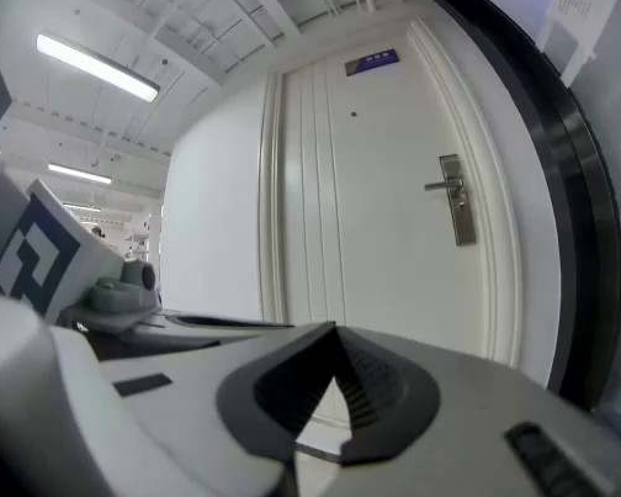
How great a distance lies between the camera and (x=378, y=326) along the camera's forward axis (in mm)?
614

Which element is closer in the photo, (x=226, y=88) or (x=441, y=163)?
(x=441, y=163)

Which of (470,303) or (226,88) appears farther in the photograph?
(226,88)

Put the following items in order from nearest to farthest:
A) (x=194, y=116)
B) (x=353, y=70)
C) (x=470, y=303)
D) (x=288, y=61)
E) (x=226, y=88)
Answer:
(x=470, y=303) < (x=353, y=70) < (x=288, y=61) < (x=226, y=88) < (x=194, y=116)

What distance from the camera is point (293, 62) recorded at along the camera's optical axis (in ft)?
2.736

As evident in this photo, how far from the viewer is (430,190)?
533mm

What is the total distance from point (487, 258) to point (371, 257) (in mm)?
393

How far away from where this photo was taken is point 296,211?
794mm

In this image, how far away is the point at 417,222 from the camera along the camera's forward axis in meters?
0.559

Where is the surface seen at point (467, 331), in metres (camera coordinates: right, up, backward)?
(0.504, -0.290, -0.463)

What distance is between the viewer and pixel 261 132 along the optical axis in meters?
0.876

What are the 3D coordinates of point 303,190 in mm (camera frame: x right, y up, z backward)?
(-33, 251, -780)

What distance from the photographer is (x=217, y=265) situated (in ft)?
3.302

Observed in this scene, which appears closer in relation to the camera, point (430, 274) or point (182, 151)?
point (430, 274)

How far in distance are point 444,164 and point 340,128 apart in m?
0.458

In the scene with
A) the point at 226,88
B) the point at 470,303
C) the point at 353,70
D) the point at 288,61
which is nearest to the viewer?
the point at 470,303

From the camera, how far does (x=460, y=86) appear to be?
1.321 feet

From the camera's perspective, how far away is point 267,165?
33.07 inches

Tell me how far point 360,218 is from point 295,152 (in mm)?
462

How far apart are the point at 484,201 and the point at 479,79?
52.3 cm

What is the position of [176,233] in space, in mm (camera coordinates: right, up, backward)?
(-1045, 94, -1308)

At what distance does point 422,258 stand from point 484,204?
27.5 cm

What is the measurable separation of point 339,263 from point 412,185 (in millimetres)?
392
